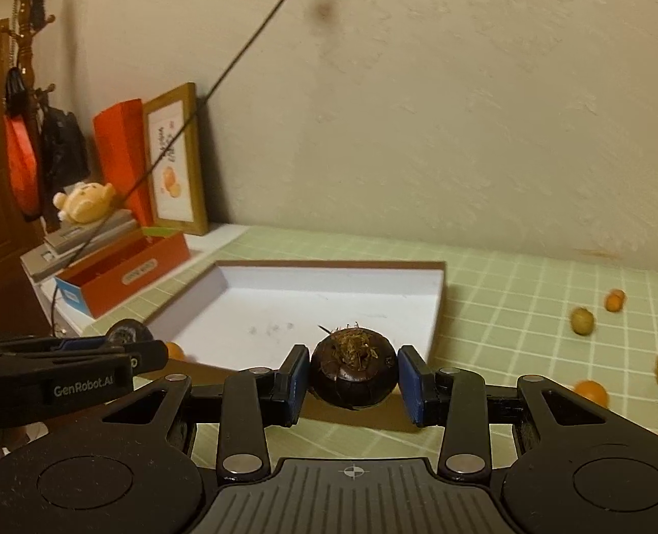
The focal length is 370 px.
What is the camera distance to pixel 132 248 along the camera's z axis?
29.72 inches

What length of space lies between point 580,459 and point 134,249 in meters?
0.854

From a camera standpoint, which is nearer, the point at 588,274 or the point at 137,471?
the point at 137,471

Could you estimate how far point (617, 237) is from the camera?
40.9cm

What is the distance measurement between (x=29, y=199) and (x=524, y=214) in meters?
1.467

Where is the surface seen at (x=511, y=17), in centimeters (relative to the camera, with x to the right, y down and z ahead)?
(23.0, -32.3, 37.0)

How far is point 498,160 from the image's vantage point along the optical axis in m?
0.476

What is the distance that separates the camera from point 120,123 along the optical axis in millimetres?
852

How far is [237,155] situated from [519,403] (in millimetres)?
783

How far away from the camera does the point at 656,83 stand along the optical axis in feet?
0.958

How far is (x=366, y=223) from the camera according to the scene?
2.153ft

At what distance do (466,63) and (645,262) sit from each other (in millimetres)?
374

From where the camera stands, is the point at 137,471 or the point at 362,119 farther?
the point at 362,119

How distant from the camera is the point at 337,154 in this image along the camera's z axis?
632mm

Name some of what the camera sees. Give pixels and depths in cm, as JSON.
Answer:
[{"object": "table", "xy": [507, 308], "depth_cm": 38.8}, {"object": "tufted dark fruit", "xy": [353, 365], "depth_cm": 12.5}]

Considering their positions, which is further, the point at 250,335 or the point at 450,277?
the point at 450,277

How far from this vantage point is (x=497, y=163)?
18.86 inches

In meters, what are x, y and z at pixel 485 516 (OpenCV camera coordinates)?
(0.022, 0.037, 0.044)
